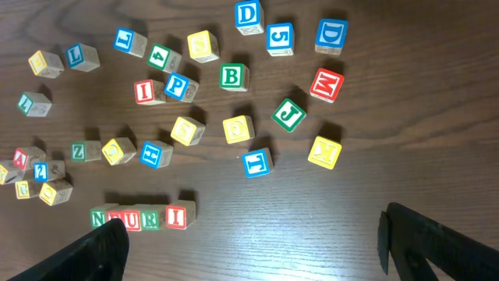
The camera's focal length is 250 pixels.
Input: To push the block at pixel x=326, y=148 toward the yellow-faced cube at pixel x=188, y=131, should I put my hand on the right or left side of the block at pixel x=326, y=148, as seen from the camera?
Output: right
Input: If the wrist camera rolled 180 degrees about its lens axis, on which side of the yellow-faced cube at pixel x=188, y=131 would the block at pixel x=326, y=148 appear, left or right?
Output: left
